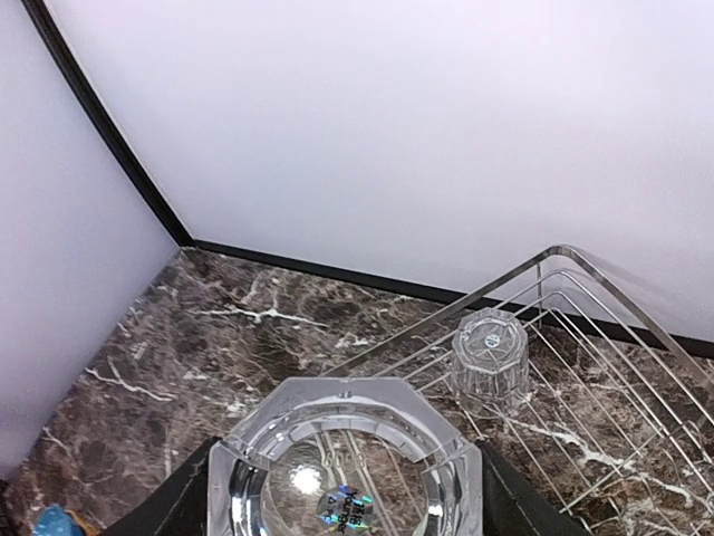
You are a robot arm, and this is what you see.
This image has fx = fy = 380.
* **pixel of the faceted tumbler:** (x=491, y=355)
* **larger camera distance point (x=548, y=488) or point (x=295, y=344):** point (x=295, y=344)
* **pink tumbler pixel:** not in frame
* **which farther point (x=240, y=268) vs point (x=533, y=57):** point (x=240, y=268)
